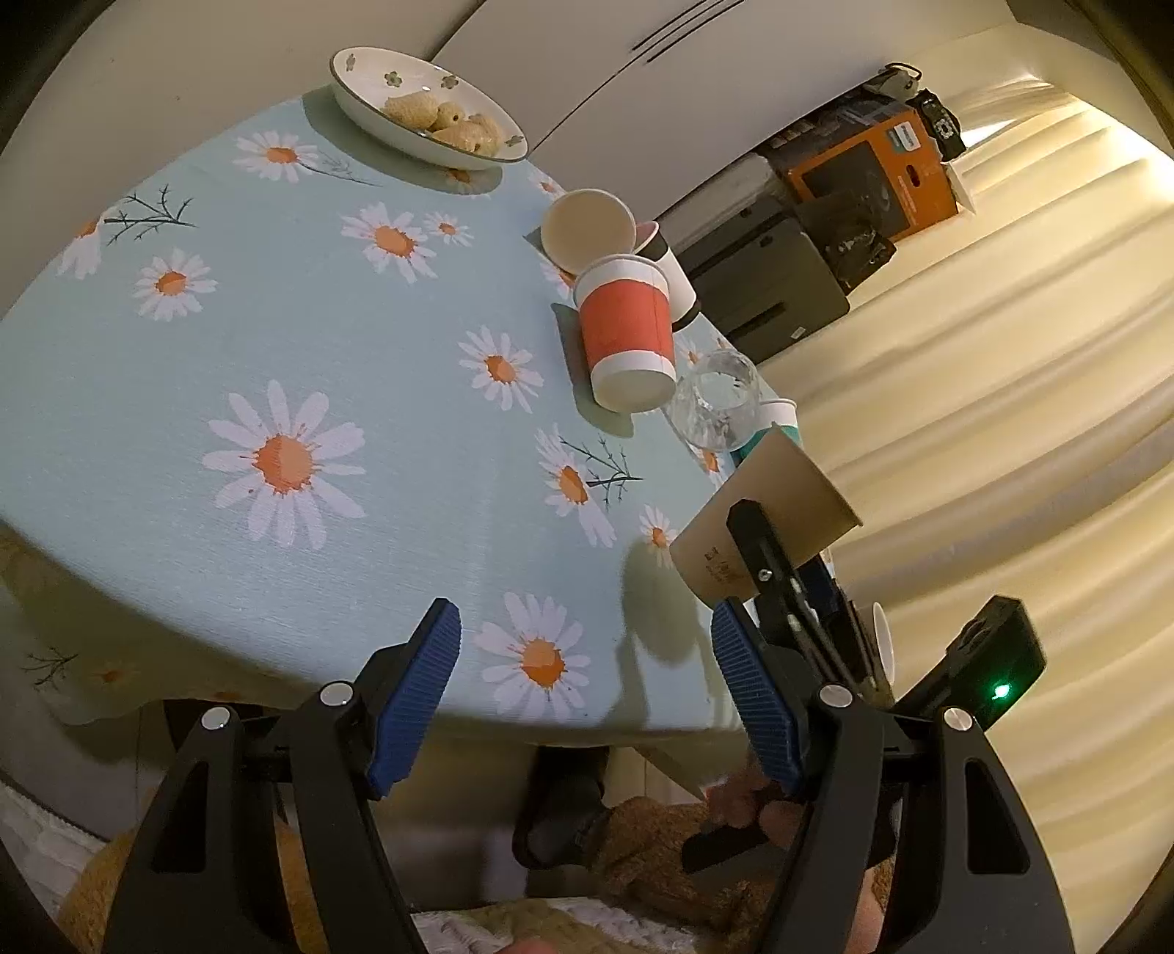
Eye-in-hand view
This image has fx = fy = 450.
Does the orange-banded cup at pixel [621, 293] measure more than 1 inch in width? Format: JSON Answer: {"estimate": true}
To bring the brown paper cup at pixel [808, 514] to the orange-banded cup at pixel [621, 293], should the robot move it toward the left or the right side of the image? Format: JSON Answer: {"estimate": "left"}
Assuming the brown paper cup at pixel [808, 514] stays put, should the orange-banded cup at pixel [621, 293] be carried down or up in the picture to reach it? Format: JSON Answer: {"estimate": "down"}
What is the depth of the orange-banded cup at pixel [621, 293] relative to the brown paper cup at pixel [808, 514], as seen from the camera: closer or farther? Format: JSON Answer: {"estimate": "farther"}
